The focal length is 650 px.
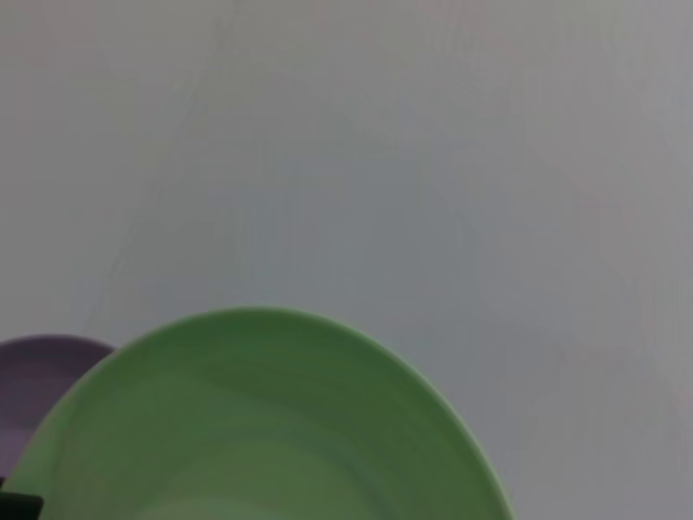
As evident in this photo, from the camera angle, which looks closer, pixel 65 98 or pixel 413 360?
pixel 413 360

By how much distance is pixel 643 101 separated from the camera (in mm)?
581

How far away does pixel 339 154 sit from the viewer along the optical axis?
24.32 inches

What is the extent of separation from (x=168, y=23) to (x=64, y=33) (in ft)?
0.376

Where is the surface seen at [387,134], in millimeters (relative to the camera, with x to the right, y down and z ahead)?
(31, -119, 615)

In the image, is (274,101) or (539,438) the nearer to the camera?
(539,438)

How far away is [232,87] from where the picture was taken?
26.37 inches

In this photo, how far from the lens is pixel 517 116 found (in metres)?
0.597

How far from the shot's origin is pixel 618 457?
1.622 feet

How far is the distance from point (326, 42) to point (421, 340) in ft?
1.065

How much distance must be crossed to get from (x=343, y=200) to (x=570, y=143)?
0.206m

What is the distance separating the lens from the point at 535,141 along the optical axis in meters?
0.585

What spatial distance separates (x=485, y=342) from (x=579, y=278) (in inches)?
3.67

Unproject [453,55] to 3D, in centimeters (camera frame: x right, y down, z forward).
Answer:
(9.5, -19.7, 63.2)

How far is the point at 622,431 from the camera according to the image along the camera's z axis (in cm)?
49.9

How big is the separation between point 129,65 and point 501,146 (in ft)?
1.295

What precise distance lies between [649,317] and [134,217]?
0.467 meters

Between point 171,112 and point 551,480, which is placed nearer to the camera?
point 551,480

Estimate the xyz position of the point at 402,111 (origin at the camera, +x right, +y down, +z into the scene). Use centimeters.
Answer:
(4.6, -14.2, 62.1)

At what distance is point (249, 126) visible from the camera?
650mm

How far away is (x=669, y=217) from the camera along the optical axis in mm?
543
